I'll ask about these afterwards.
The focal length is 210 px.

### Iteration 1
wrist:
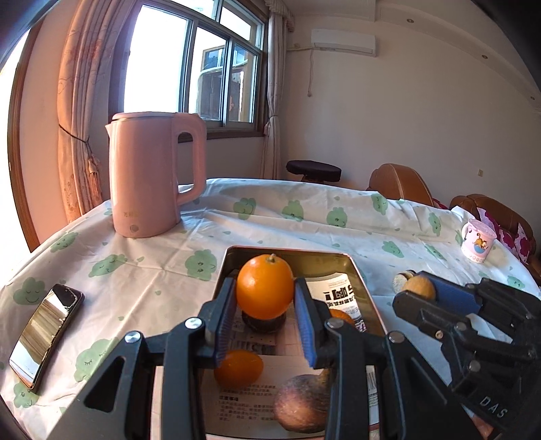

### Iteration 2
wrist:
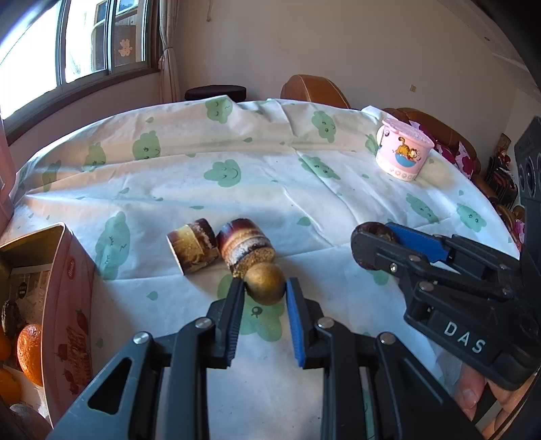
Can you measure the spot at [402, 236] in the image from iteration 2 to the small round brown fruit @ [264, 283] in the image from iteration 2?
about 10.9 centimetres
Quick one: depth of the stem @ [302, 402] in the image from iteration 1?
about 9.1 centimetres
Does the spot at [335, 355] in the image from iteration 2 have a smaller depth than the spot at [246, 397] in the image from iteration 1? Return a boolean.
true
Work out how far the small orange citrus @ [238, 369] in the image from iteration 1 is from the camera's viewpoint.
about 12.1 centimetres
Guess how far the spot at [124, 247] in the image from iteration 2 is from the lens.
about 14.5 centimetres
